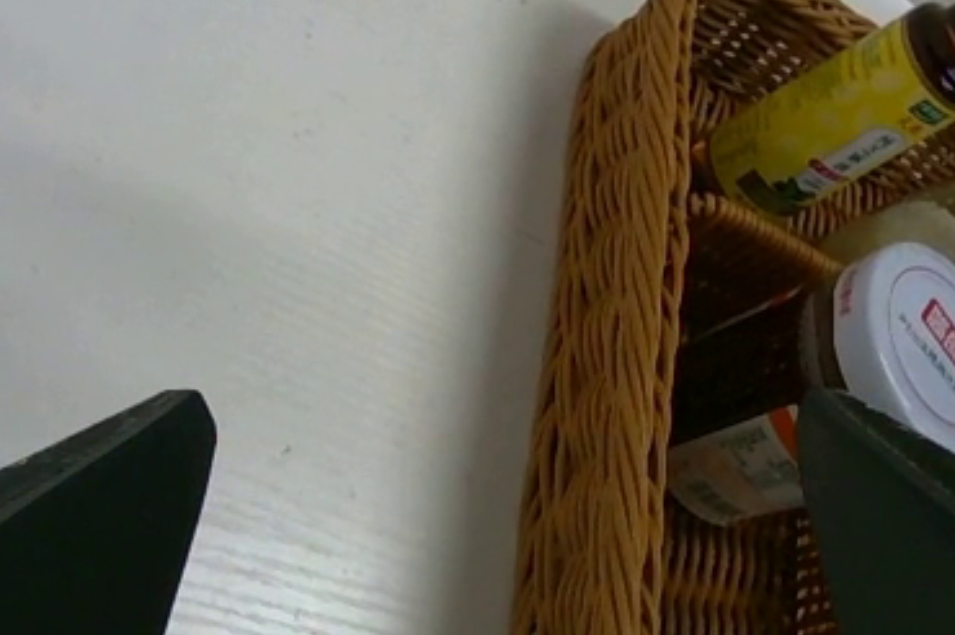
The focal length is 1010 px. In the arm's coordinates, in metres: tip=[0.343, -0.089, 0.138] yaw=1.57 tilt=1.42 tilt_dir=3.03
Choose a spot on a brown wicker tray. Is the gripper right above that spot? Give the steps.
Brown wicker tray: pixel (628, 584)
Spot straight below the gripper: (215, 583)
Gap right in the picture ≈ 0.076 m
Gap up in the picture ≈ -0.003 m
Picture right, in the arm's axes = (cos(yaw), sin(yaw)) = (cos(1.57), sin(1.57)) = (0.001, 1.000)
Picture up, in the arm's axes = (-sin(yaw), cos(yaw)) = (-1.000, 0.001)
Move = gap right · picture right + gap up · picture up = 0.076 · (0.001, 1.000) + (-0.003) · (-1.000, 0.001) = (0.003, 0.076) m
Target = tip + move = (0.343, -0.089) + (0.003, 0.076) = (0.346, -0.013) m
Length of the move = √(0.003² + 0.076²) = 0.076 m
Lined up (within 0.02 m)? 0.076 ≥ 0.02, so no
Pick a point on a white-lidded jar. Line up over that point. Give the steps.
White-lidded jar: pixel (896, 334)
Spot straight below the gripper: (215, 583)
Gap right in the picture ≈ 0.131 m
Gap up in the picture ≈ 0.057 m
Picture right, in the arm's axes = (cos(yaw), sin(yaw)) = (cos(1.57), sin(1.57)) = (0.001, 1.000)
Picture up, in the arm's axes = (-sin(yaw), cos(yaw)) = (-1.000, 0.001)
Move = gap right · picture right + gap up · picture up = 0.131 · (0.001, 1.000) + 0.057 · (-1.000, 0.001) = (-0.057, 0.131) m
Target = tip + move = (0.343, -0.089) + (-0.057, 0.131) = (0.286, 0.042) m
Length of the move = √((-0.057)² + 0.131²) = 0.143 m
Lined up before the move (within 0.02 m)? 0.143 ≥ 0.02, so no
